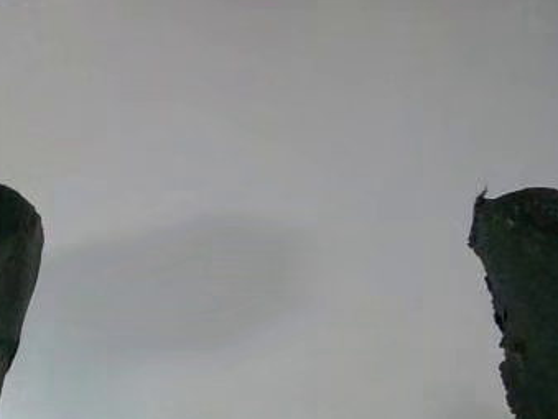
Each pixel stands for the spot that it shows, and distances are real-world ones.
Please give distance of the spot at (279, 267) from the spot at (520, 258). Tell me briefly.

I'd say 20.4 cm.

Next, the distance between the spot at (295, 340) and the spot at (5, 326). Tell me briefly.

approx 18.0 cm

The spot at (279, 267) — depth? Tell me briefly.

29.3 cm.

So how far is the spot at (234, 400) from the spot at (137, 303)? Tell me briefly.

Straight line: 6.1 cm.

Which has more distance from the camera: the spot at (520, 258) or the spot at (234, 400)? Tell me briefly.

The spot at (234, 400), by depth.

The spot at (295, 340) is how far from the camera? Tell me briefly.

About 25.5 cm from the camera.

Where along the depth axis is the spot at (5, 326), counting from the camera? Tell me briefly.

Its depth is about 8.3 cm.

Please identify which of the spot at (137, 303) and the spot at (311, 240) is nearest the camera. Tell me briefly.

Should be the spot at (137, 303).

